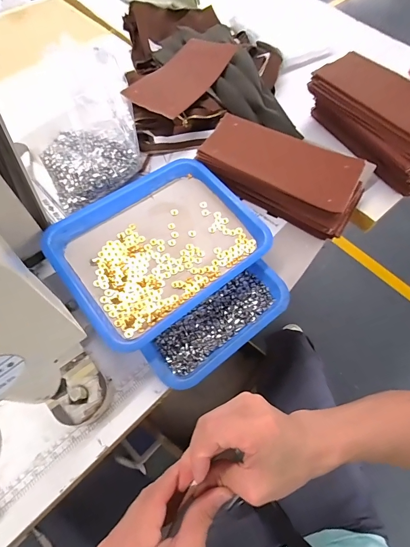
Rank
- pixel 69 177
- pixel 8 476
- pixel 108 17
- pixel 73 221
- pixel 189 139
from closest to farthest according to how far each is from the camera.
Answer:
pixel 8 476 < pixel 73 221 < pixel 69 177 < pixel 189 139 < pixel 108 17

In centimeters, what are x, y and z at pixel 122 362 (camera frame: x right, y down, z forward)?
(-11.4, 12.2, 43.4)

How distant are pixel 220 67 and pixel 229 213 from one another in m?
0.328

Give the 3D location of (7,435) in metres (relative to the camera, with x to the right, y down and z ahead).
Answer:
(-0.244, 0.200, 0.390)

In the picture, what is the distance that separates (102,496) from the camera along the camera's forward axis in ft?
1.829

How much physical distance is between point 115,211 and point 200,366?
27.1cm

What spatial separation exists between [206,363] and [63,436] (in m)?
0.198

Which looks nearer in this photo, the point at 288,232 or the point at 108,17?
the point at 288,232

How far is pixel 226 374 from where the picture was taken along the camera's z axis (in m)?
0.912

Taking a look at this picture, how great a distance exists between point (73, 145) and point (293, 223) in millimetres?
392

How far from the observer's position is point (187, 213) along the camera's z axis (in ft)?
1.666

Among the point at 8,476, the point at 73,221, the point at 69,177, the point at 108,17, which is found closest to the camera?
the point at 8,476

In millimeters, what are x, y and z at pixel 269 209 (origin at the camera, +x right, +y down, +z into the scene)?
(112, -112, 548)

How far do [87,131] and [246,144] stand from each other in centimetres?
27.7

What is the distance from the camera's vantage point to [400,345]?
1.295 m

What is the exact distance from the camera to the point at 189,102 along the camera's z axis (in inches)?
22.84

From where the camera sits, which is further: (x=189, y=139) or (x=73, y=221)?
(x=189, y=139)

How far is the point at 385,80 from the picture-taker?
0.536 meters

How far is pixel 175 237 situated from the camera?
0.487m

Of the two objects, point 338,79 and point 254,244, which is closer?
point 254,244

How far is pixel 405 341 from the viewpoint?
1.280 m

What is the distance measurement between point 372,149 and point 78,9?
0.811m

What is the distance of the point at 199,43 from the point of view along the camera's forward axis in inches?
25.15
